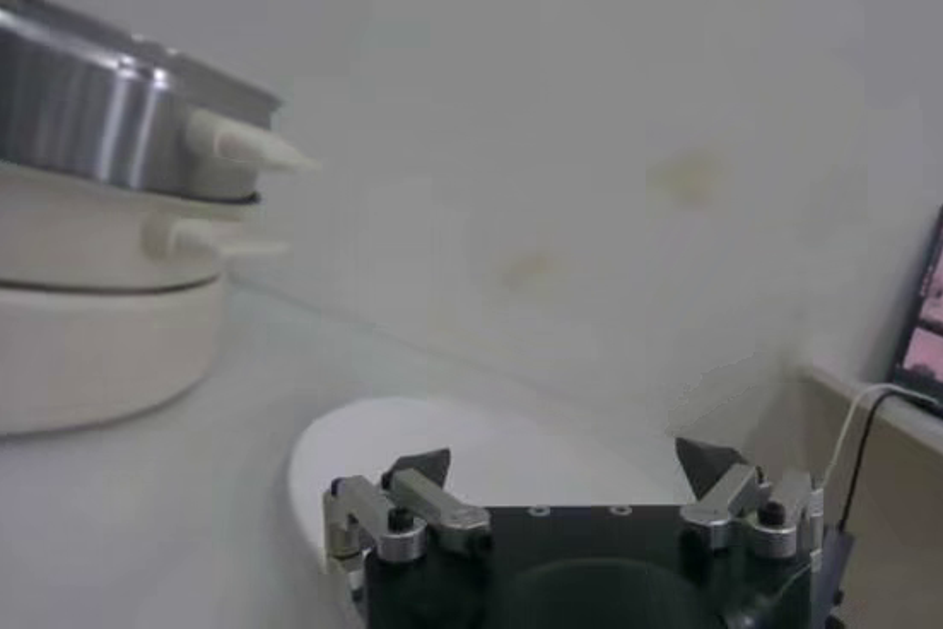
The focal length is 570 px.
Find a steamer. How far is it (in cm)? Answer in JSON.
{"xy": [108, 223], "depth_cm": 28.8}
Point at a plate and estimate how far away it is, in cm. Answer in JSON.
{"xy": [475, 462], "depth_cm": 46.4}
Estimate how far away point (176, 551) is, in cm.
27.5
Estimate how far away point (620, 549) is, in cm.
14.8
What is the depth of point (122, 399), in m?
0.34
